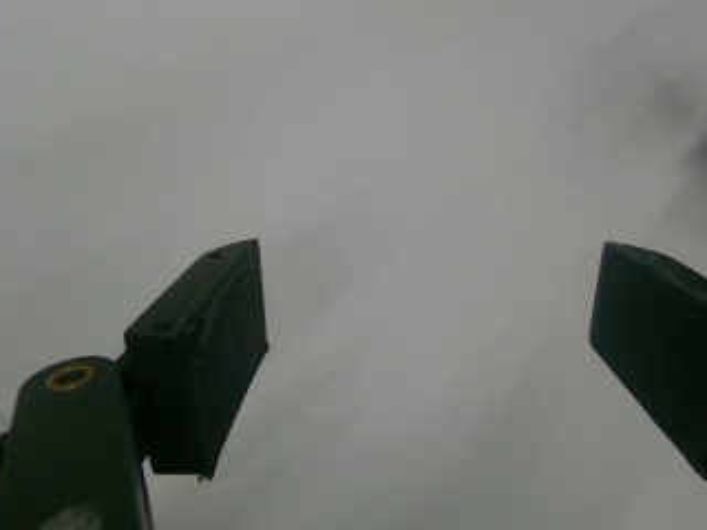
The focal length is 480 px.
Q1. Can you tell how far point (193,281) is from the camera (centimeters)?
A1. 7.8

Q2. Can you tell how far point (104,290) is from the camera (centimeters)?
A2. 17.5

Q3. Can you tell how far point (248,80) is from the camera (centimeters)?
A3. 23.1

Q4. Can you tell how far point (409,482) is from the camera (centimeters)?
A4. 17.1

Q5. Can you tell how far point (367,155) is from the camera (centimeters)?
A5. 23.0

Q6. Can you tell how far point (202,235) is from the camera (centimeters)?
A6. 19.2

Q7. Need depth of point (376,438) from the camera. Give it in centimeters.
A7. 17.5

